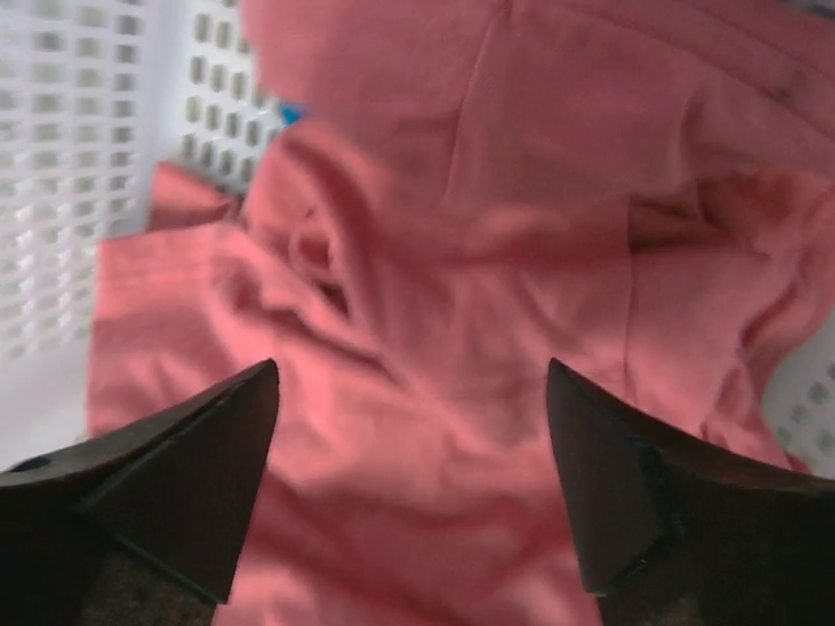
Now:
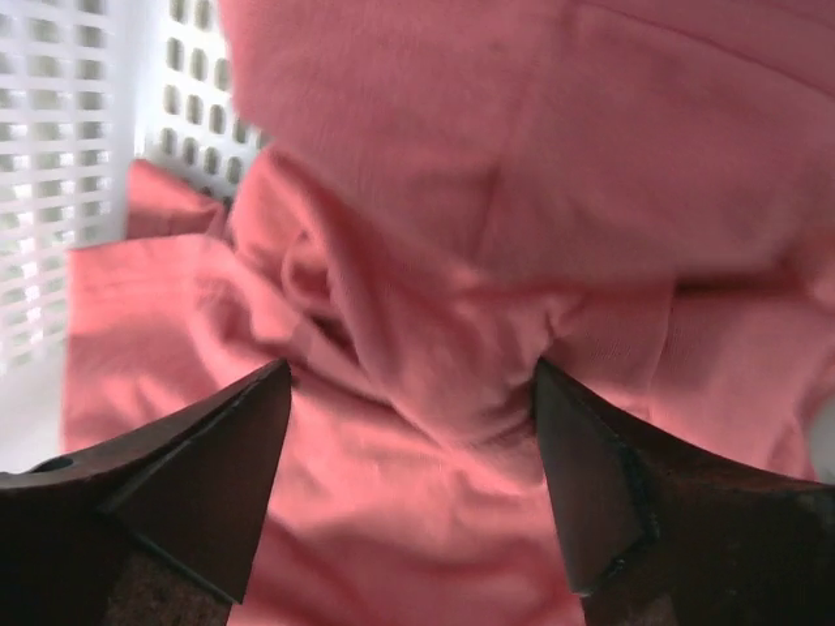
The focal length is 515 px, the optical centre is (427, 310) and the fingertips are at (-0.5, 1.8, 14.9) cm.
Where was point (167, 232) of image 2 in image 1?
[186, 224]
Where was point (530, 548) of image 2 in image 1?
[513, 502]
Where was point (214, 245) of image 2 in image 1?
[229, 231]
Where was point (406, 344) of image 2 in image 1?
[395, 307]
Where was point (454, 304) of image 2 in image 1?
[437, 268]
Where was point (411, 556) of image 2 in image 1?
[404, 508]
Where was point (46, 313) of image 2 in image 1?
[75, 298]
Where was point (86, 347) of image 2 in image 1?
[110, 329]
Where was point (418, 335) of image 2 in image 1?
[405, 299]
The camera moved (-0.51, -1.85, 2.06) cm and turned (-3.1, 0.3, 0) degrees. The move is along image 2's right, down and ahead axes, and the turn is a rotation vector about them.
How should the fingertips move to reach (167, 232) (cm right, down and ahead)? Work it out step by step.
In image 1: (186, 224)
Lens distortion: small
With the camera's turn undone = (186, 224) rotated by (3.1, -0.3, 0) degrees = (180, 195)
Disparity in y = 195 - 232 = -37 px
Pixels from centre = 195 - 310 = -115 px
Depth = (focal length * move down - pixels from centre * move ahead) / disparity = (515 * (-1.85) - (-115) * 2.06) / (-37) = (-952.75 - (-236.9)) / (-37) = -715.85 / (-37) = 19.3 cm
Right of the camera = (x - centre x) * depth / focal length = (167 - 427) * 19.3 / 515 = -9.7 cm
Down from the camera = (y - centre y) * depth / focal length = (232 - 310) * 19.3 / 515 = -2.9 cm
Offset = (right, down, depth) - fingertips = (-9.7, -2.9, 19.3) - (-0.5, 1.8, 14.9) = (-9.2, -4.7, 4.4) cm
Would the fingertips close on that exact spot? no
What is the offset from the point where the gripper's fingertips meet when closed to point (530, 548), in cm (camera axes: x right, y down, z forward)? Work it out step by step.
In image 1: (513, 502)
Lens distortion: small
With the camera's turn undone = (513, 502) rotated by (3.1, -0.3, 0) degrees = (509, 471)
Disparity in y = 471 - 548 = -77 px
Pixels from centre = 471 - 310 = 161 px
Depth = (focal length * move down - pixels from centre * move ahead) / disparity = (515 * (-1.85) - 161 * 2.06) / (-77) = (-952.75 - 331.66) / (-77) = -1284.41 / (-77) = 16.7 cm
Right of the camera = (x - centre x) * depth / focal length = (530 - 427) * 16.7 / 515 = 3.3 cm
Down from the camera = (y - centre y) * depth / focal length = (548 - 310) * 16.7 / 515 = 7.7 cm
Offset = (right, down, depth) - fingertips = (3.3, 7.7, 16.7) - (-0.5, 1.8, 14.9) = (3.8, 5.9, 1.8) cm
Would the fingertips close on that exact spot? no
